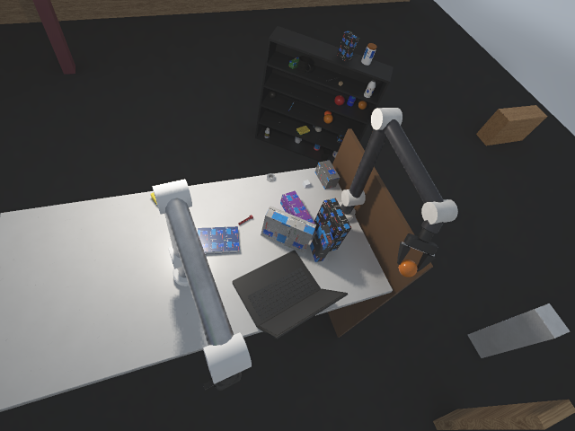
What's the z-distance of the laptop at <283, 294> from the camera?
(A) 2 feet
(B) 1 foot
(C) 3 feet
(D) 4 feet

D

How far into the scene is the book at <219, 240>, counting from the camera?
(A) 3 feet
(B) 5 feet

B

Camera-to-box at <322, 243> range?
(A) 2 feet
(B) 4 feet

B

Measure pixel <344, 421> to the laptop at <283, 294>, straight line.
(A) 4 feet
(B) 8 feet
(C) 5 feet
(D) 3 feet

A

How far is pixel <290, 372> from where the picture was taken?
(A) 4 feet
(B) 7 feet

B

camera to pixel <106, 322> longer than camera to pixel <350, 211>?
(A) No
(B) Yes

A

